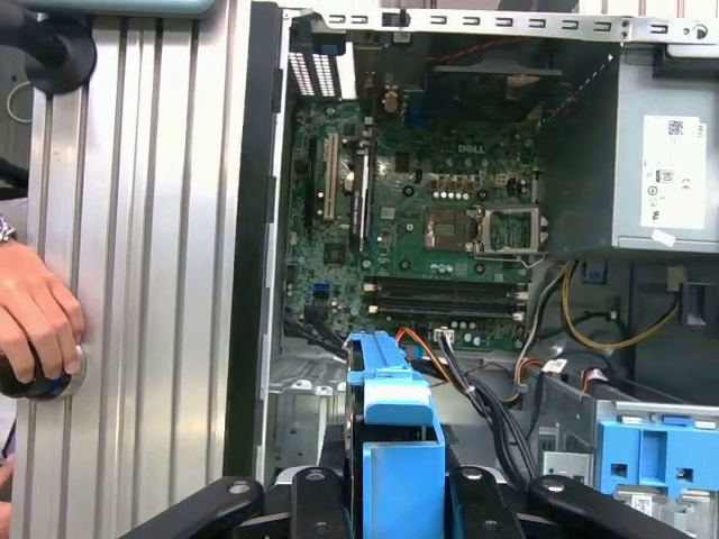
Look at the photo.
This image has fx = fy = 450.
Looking at this photo, what's the depth of point (409, 147)? Measure in centimetres.
45.3 cm
Where along the depth axis is point (123, 96), counting from the camera? Measure in centimetres.
48.6 cm
How far is point (458, 249) from where the picture was taken? Measure in centimetres.
44.6 cm
Range to point (193, 482)? Measure in centimetres.
47.2 cm
Is it the case that point (336, 61) lies farther from the camera than point (20, 133)?
no
Distance of point (566, 335) from the lens? Measure in centimetres.
44.3 cm
Not the pixel distance, the real one: how far is point (20, 133) from point (566, 335)? Measure in centimetres.
161.9 cm
What is the true 3D distance from point (336, 61) to point (458, 249)? Measure in centimetres.
20.9 cm
